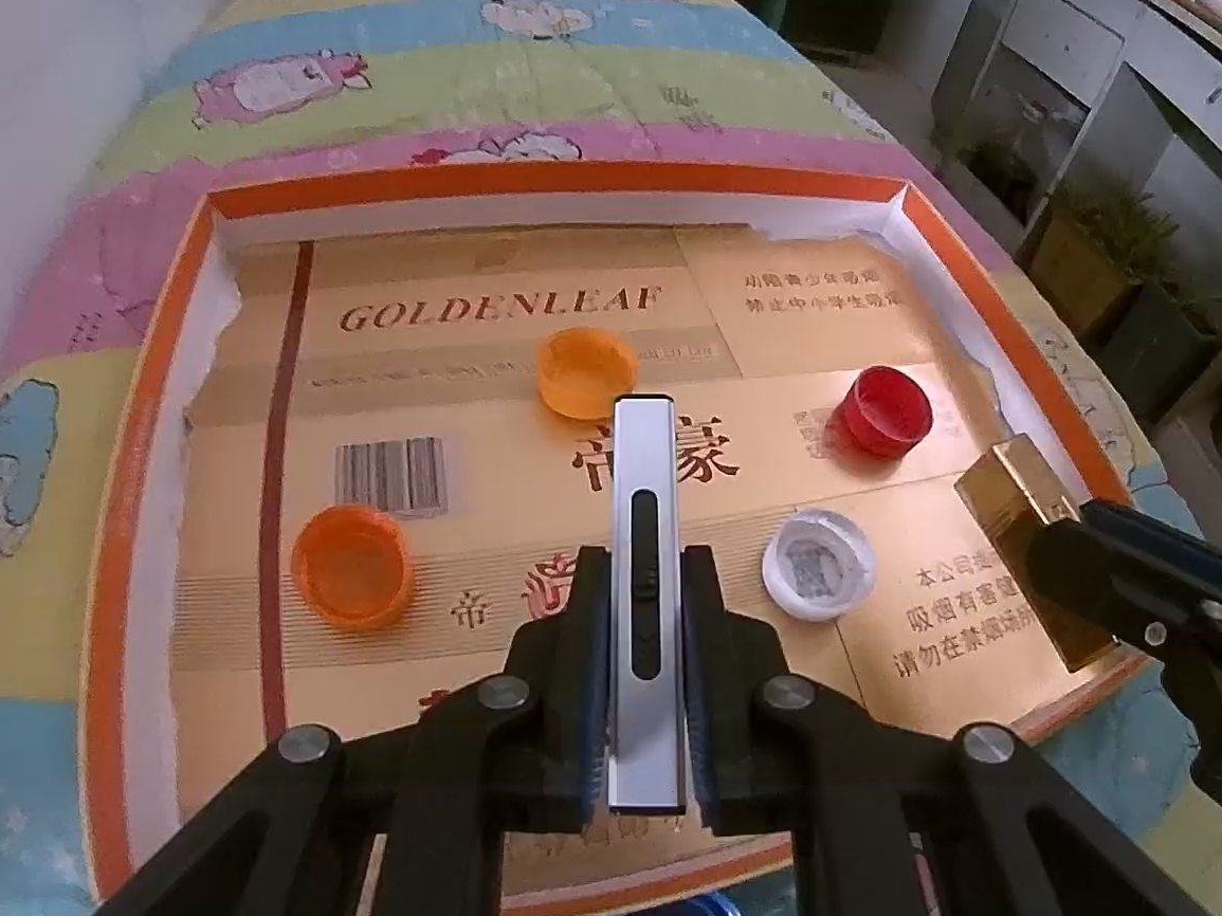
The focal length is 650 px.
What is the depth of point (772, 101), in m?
0.39
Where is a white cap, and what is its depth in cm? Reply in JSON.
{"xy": [817, 565], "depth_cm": 17.0}
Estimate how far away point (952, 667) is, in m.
0.16
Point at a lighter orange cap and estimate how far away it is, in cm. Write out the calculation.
Position in the image: (588, 371)
Edges: (536, 367), (636, 383)
Span in pixels = √((636 − 536)² + (383 − 367)²) = 101 px
Actual span ≈ 3.0 cm
Distance = focal length × actual span ÷ span in pixels = 650 × 3.0 ÷ 101 = 19.3 cm
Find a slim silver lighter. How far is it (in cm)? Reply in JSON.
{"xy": [644, 556], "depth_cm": 11.1}
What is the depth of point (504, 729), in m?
0.07
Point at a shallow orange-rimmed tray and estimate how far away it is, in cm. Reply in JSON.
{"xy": [159, 377], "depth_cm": 15.2}
